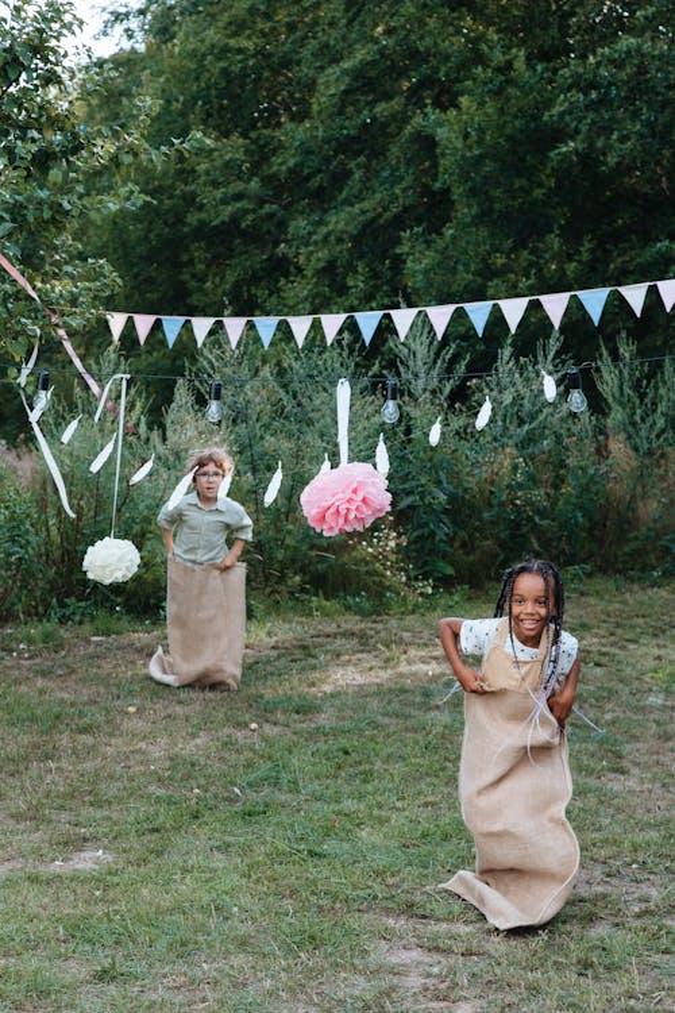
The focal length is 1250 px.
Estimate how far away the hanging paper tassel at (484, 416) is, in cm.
756.2
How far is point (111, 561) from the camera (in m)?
7.961
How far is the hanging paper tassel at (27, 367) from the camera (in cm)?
737.1
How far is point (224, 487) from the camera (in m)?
7.777
